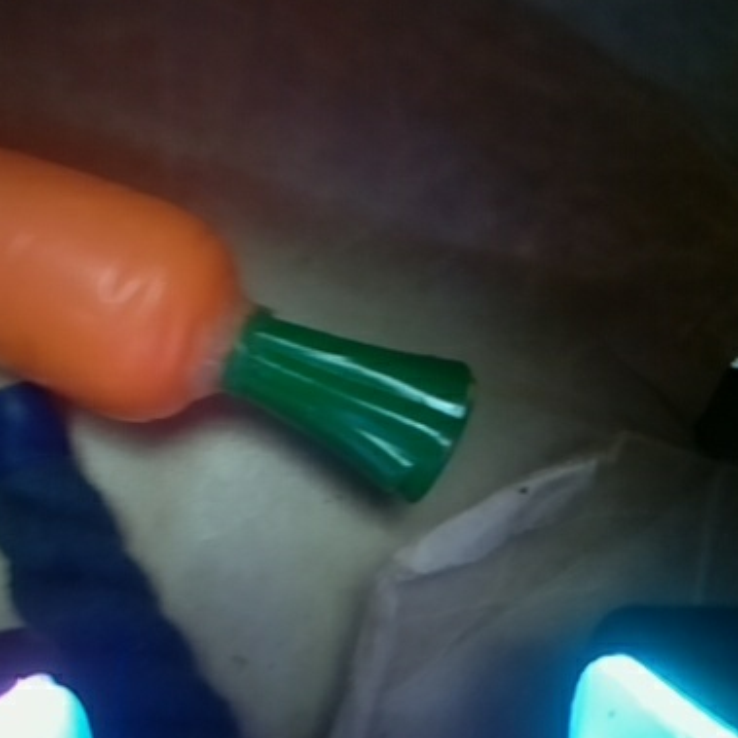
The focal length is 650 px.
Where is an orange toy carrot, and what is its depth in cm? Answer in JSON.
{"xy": [74, 279], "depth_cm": 7.4}
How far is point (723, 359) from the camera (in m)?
0.090
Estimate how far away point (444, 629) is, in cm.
8.9
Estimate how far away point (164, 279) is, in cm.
7.4
